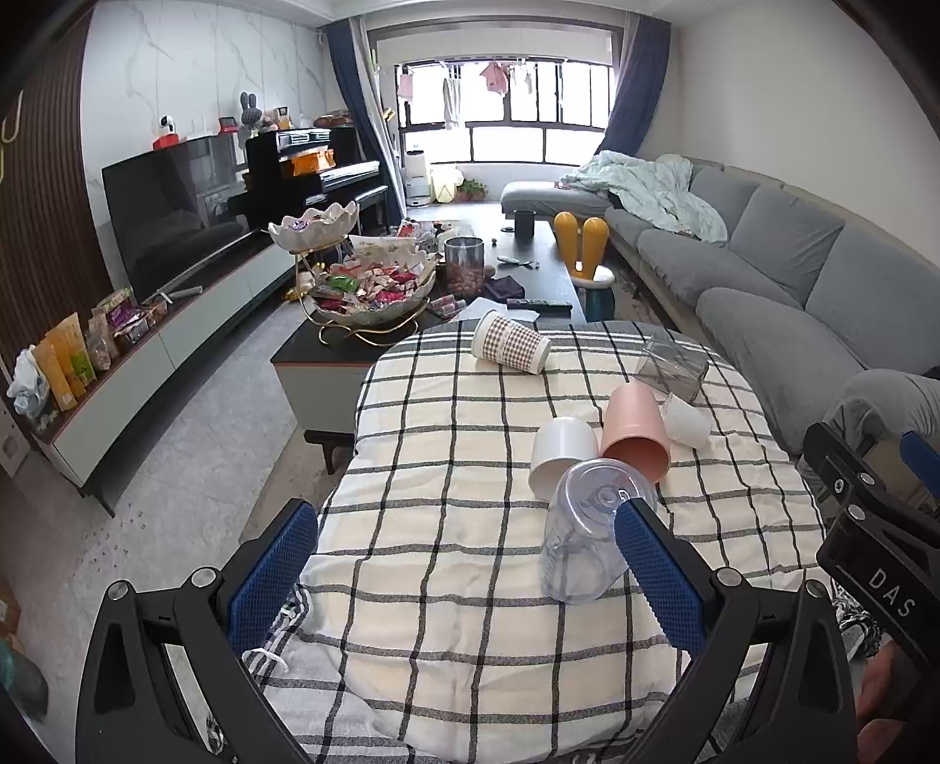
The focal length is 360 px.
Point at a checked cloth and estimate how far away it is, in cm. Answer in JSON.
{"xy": [419, 630], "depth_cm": 24.2}
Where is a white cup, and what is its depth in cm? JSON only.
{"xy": [566, 441], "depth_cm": 31.3}
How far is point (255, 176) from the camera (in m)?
1.748
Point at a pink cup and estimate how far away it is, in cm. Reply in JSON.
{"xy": [641, 436], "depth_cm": 29.9}
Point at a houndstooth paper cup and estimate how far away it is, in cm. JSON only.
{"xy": [500, 341], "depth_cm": 46.3}
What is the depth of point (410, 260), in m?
0.805
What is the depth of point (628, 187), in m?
1.891
